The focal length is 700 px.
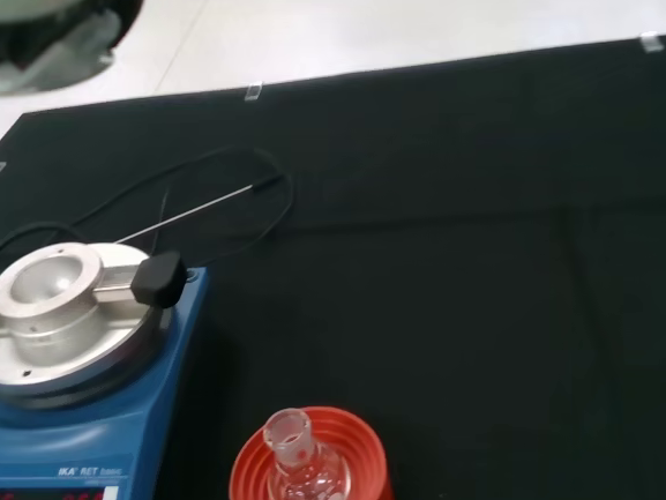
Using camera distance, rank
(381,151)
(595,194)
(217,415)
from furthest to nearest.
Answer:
1. (381,151)
2. (595,194)
3. (217,415)

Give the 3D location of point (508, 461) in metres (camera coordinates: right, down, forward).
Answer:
(0.113, 0.137, 0.457)

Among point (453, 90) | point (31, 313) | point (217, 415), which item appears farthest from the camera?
point (453, 90)

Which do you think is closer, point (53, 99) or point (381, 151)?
point (381, 151)

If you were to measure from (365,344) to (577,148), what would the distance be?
329 mm

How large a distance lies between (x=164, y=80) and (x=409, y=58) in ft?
1.190

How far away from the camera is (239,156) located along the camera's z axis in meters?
0.825

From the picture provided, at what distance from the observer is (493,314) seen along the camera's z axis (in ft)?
1.840

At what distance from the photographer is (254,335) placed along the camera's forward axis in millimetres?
587

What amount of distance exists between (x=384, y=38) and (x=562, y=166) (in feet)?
1.445

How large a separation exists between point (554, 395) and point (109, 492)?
0.982 ft

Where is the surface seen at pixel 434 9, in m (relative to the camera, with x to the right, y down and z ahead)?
(0.156, -0.371, 1.099)

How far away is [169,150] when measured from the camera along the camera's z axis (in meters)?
0.863

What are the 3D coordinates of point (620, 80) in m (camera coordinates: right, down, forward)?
(0.327, -0.193, 0.813)

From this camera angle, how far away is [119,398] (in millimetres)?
475

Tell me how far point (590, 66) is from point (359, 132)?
0.288 m

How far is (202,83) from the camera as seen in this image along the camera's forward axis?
102.6 cm

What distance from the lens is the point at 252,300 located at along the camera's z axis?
2.038 ft

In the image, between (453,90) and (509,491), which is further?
(453,90)

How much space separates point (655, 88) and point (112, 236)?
0.608 m

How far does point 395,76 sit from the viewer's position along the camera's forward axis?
3.004 feet

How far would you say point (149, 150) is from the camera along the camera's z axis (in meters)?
0.871

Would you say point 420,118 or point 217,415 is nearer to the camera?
point 217,415
